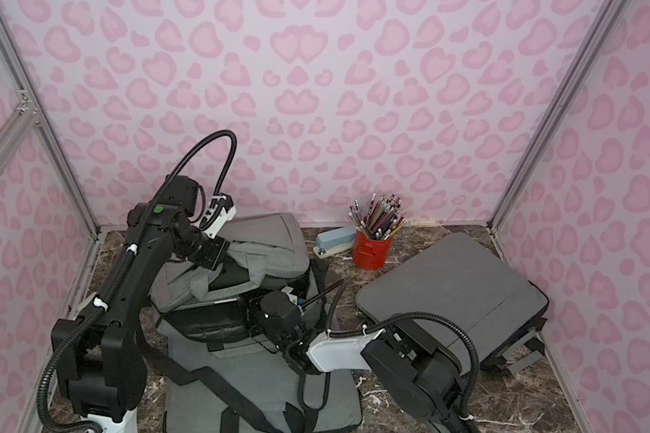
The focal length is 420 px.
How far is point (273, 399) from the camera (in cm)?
86.6
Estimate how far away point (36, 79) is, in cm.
93.2
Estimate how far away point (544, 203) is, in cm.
107.1
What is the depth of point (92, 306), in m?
0.53
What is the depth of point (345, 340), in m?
0.69
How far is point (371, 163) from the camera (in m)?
1.12
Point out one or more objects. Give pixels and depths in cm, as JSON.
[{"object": "bundle of coloured pencils", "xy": [383, 218], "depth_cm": 104.5}, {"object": "red pencil cup", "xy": [368, 253], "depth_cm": 107.4}]
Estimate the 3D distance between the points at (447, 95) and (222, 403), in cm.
85.2
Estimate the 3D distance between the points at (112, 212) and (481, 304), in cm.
102.3
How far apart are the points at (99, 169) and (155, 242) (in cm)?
63.2
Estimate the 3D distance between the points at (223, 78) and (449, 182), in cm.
66.6
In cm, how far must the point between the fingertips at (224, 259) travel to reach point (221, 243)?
11.0
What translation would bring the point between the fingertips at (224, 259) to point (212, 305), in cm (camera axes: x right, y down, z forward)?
-3.6, 10.7, 7.3
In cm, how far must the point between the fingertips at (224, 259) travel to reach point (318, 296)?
22.3
